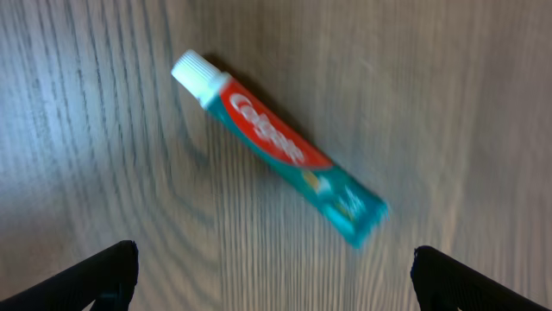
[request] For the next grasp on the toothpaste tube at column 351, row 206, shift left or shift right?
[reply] Right.
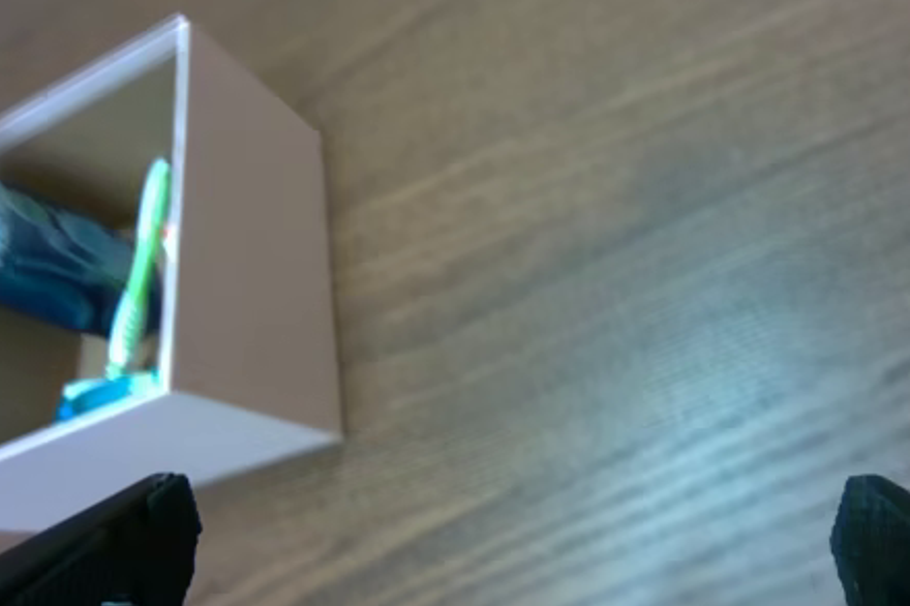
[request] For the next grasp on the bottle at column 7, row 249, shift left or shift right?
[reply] Left.
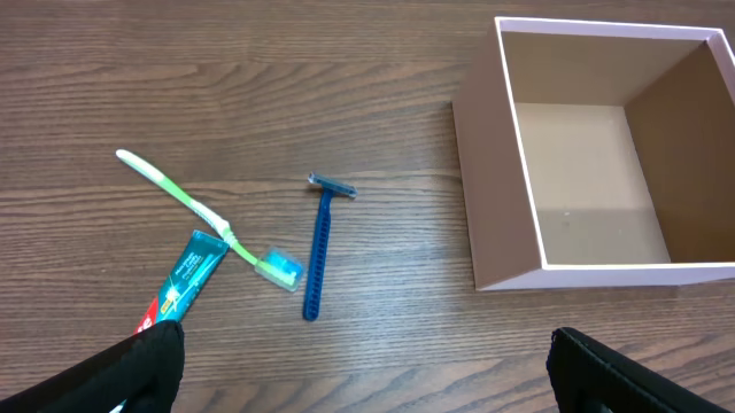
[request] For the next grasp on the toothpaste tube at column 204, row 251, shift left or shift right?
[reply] Left.
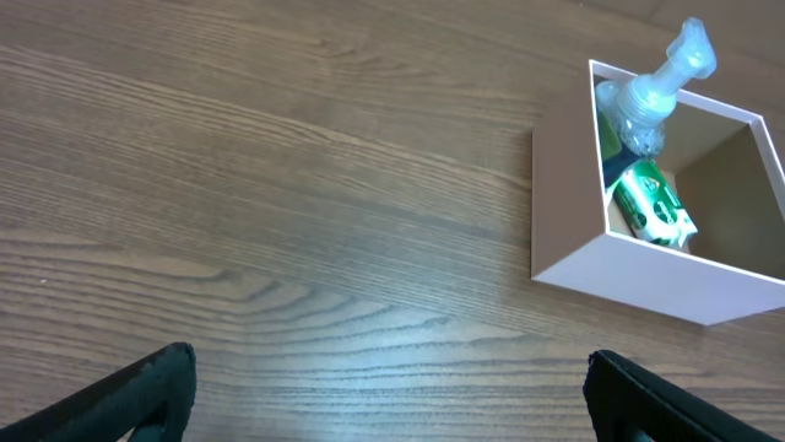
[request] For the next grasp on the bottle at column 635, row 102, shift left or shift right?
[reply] Right.
